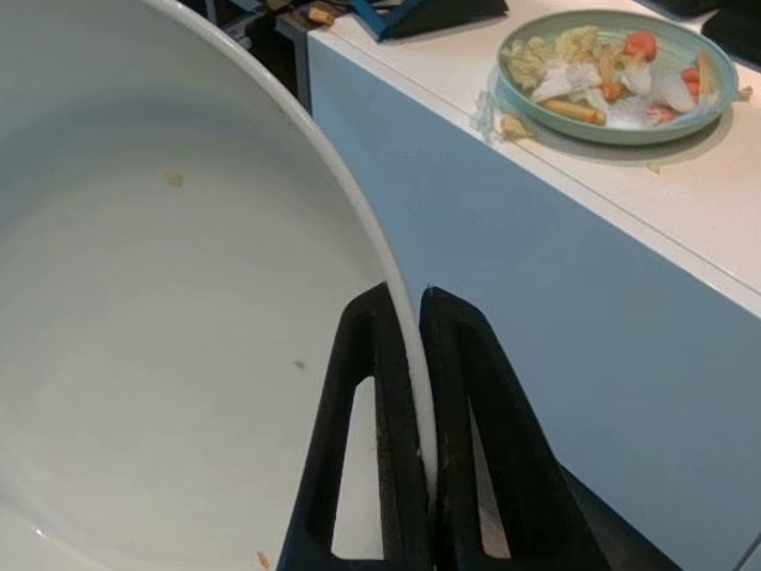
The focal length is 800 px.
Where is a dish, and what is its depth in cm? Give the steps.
Position in the image: (618, 78)
Edges: (499, 77), (735, 77)
Size in pixels = 735 - 499 = 236 px
Physical size ≈ 19.4 cm
Distance from the camera = focal length × physical size / size in pixels = 800 × 19.4 / 236 = 65.8 cm
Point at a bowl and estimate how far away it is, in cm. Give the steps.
Position in the image: (677, 41)
Edges: (498, 70), (737, 85)
Size in pixels = √((737 - 498)² + (85 - 70)²) = 239 px
Physical size ≈ 19.3 cm
Distance from the camera = focal length × physical size / size in pixels = 800 × 19.3 / 239 = 64.6 cm
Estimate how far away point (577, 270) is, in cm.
62.3
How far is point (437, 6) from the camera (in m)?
0.741
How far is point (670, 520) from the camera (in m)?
0.683
